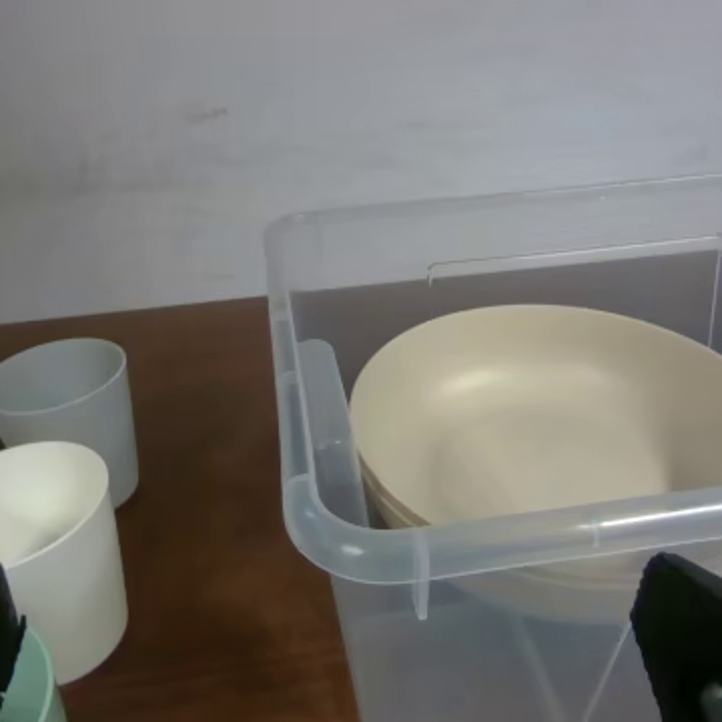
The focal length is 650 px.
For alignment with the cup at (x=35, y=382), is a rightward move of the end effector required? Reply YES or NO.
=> NO
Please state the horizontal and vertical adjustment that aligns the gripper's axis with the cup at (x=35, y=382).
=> left 6.6in, down 3.9in
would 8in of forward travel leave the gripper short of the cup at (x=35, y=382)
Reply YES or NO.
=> YES
